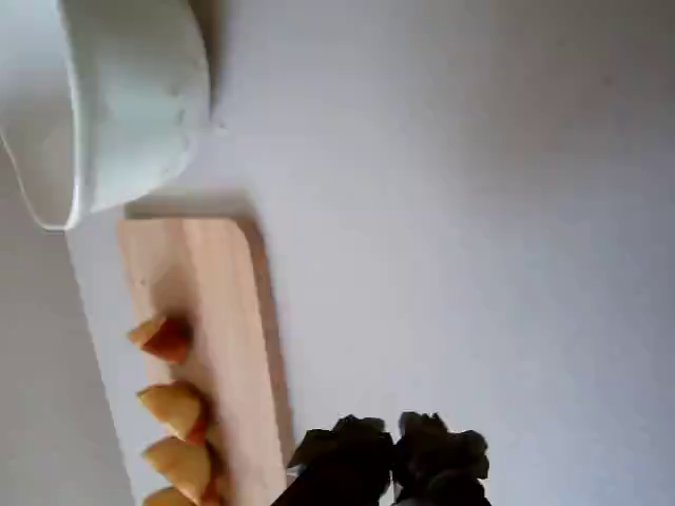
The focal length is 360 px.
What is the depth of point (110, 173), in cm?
12.4
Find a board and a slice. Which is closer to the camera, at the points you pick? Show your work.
Board: at (197, 269), depth ≈ 18.6 cm
Slice: at (176, 405), depth ≈ 22.0 cm
Comparison: 18.6 < 22.0
Closer: board
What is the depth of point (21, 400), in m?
0.39
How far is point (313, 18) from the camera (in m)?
0.11
